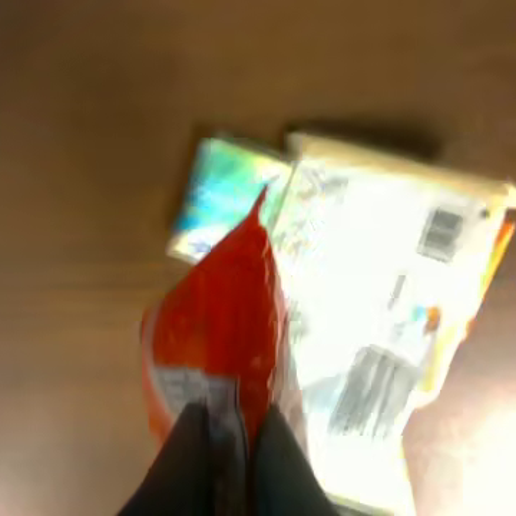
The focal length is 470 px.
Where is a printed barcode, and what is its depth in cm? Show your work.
Pixel: (445, 222)
Edges: (434, 256), (449, 210)
Span in pixels = √((449 - 434)² + (256 - 210)²) = 48 px
Physical span ≈ 2.5 cm
Depth = focal length × physical span / span in pixels = 470 × 2.5 / 48 = 24.5 cm
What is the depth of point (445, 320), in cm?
23.8
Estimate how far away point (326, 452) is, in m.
0.27
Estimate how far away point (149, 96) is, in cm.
31.5
